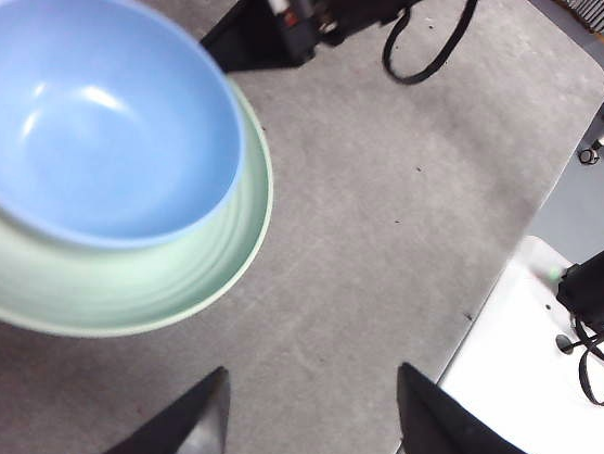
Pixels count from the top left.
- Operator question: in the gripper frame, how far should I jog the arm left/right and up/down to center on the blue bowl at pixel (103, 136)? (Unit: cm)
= 12.2 left, 3.9 up
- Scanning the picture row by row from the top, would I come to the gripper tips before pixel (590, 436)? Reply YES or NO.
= YES
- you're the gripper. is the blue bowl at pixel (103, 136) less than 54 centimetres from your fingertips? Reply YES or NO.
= YES
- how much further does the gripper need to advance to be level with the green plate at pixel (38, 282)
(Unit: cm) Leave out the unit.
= 12.5
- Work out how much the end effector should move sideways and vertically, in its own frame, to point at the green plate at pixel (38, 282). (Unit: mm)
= 140 left, 27 down
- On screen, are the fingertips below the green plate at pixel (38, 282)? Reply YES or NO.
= YES
